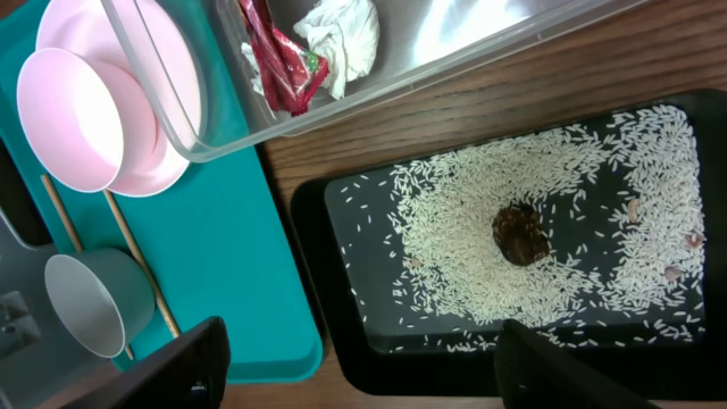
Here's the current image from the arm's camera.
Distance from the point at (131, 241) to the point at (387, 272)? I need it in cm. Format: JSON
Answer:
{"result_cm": 28.5}
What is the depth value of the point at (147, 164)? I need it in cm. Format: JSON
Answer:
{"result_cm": 35.2}
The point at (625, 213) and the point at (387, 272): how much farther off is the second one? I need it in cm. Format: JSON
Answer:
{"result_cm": 6.9}
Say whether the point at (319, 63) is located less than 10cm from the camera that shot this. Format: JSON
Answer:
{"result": false}
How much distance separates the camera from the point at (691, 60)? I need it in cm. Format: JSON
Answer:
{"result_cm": 21.1}
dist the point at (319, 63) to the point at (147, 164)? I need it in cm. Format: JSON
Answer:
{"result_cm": 22.0}
